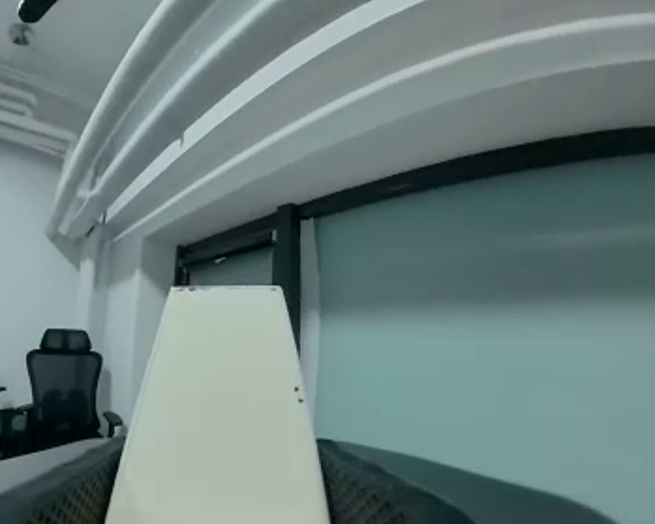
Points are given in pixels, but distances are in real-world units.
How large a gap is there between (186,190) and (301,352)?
981mm

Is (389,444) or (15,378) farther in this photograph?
(15,378)

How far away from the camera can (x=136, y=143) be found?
97.9cm

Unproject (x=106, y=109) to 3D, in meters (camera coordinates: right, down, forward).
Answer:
(-0.726, -0.584, 0.754)

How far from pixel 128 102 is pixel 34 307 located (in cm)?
202.2

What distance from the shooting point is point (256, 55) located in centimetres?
72.4

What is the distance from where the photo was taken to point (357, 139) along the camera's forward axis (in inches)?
33.44

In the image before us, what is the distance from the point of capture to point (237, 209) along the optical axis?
4.157ft

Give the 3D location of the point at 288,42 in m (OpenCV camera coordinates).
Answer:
(-0.065, -0.601, 0.699)

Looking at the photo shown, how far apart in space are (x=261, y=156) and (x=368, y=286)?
2.061ft

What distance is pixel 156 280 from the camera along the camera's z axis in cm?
155.6

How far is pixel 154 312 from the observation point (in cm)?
151.1

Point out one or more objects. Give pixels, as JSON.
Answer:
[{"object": "carton", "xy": [213, 515]}]

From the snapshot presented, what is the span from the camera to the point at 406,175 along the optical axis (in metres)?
1.053

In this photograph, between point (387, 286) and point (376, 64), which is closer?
point (376, 64)

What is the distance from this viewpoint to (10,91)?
1105 mm

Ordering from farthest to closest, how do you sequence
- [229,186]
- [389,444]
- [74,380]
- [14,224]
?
[14,224]
[74,380]
[229,186]
[389,444]

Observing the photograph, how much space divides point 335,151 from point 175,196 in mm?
966
